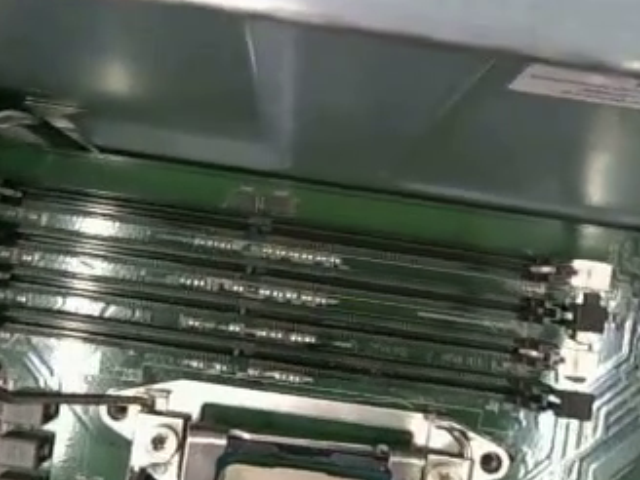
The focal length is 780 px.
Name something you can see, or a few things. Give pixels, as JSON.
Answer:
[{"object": "grey case wall", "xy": [328, 86]}]

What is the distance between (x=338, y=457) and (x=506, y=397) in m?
0.045

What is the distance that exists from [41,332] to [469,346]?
0.108m

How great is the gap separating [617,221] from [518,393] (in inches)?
1.92

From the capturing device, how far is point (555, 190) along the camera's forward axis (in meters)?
0.164

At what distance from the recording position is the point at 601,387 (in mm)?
198

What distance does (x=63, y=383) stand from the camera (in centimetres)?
19.4

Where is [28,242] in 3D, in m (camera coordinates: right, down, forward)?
(-0.073, 0.001, 0.191)

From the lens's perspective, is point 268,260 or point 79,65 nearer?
point 79,65

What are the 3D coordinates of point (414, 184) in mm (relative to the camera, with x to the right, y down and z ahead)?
(21, -12, 177)

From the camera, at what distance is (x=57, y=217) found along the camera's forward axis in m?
0.193

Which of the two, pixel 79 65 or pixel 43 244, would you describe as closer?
pixel 79 65

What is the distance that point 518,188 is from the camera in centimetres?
16.7

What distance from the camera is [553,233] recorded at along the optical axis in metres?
0.197

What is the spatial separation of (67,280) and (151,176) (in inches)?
1.32

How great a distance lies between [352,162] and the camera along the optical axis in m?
0.164

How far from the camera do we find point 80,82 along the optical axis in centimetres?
14.5
